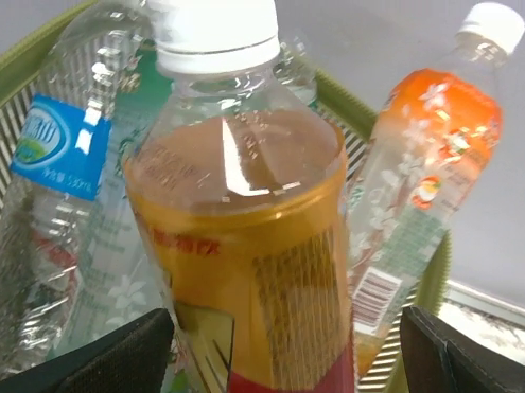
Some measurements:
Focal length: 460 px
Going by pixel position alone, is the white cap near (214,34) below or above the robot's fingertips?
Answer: above
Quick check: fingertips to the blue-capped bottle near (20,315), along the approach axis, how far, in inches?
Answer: 1.5
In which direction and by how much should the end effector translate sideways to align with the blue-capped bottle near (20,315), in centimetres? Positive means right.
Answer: -12.8
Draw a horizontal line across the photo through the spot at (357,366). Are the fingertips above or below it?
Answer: above
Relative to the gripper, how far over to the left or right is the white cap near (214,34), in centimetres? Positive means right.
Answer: -1.5
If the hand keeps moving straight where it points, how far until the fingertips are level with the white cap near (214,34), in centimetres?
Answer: 3.4
